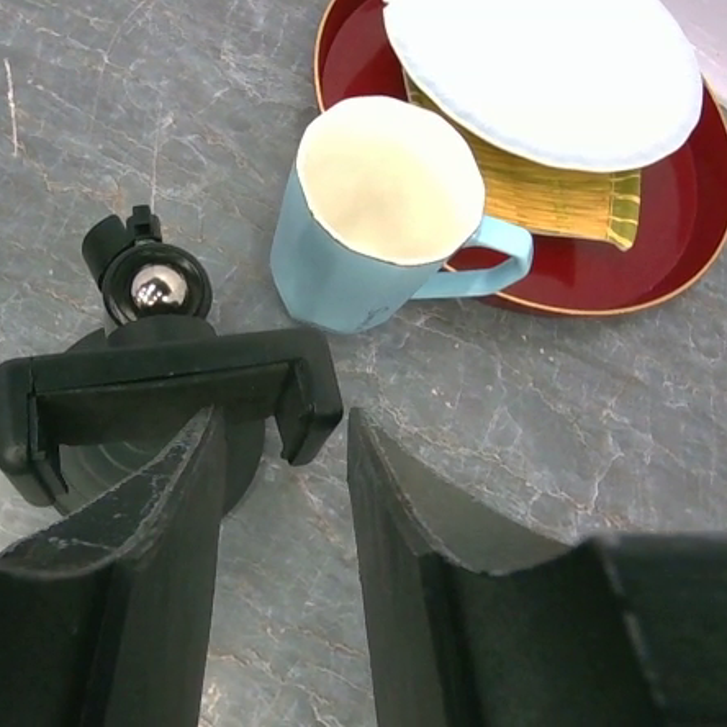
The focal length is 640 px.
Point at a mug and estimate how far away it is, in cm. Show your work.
Position in the image: (383, 198)
Endpoints: (273, 238), (482, 178)
Span in pixels = √((482 − 273)² + (238 − 178)²) = 217 px
Actual span ≈ 9.7 cm
Distance = focal length × actual span ÷ span in pixels = 640 × 9.7 ÷ 217 = 28.6 cm
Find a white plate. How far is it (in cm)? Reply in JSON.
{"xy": [536, 43], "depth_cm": 43.0}
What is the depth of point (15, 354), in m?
0.319
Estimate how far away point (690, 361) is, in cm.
40.4
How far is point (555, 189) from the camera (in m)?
0.395
